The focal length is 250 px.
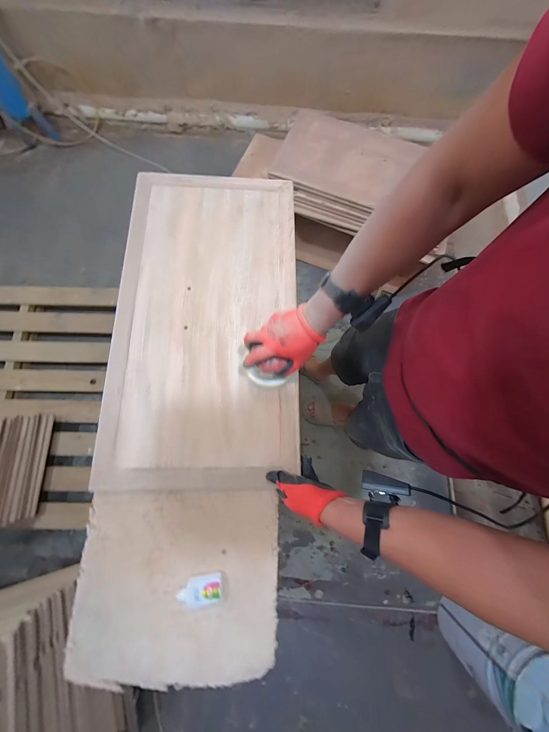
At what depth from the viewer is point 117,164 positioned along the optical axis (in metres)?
1.51

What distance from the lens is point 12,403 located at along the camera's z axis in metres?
1.14

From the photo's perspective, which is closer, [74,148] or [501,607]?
[501,607]

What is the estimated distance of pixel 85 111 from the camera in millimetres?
1587

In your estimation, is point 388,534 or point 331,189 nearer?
point 388,534

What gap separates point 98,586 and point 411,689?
1397mm

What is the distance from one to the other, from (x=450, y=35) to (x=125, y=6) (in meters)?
1.62

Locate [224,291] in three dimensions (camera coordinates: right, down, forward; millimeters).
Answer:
(-116, -173, 577)

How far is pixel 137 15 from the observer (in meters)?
1.28

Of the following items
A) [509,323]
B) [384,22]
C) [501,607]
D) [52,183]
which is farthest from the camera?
[52,183]

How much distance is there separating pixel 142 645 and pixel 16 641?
1.719ft

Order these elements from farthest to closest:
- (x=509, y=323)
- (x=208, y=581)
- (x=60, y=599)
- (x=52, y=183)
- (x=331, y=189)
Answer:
(x=52, y=183) > (x=331, y=189) > (x=60, y=599) > (x=208, y=581) > (x=509, y=323)

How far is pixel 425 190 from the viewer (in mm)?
261

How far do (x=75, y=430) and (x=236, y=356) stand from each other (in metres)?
1.07

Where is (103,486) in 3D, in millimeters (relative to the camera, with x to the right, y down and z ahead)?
(-316, 222, 460)

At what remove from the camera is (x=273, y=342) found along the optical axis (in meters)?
0.43

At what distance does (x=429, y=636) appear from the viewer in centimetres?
105.9

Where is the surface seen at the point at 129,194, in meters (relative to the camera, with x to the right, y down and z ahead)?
(-0.853, -1.005, 1.464)

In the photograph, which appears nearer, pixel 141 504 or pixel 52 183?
pixel 141 504

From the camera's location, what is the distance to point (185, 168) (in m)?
1.68

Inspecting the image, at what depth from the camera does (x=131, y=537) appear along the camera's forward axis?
46.4 cm

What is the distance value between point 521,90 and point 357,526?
475mm

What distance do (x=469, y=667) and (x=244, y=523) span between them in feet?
3.93
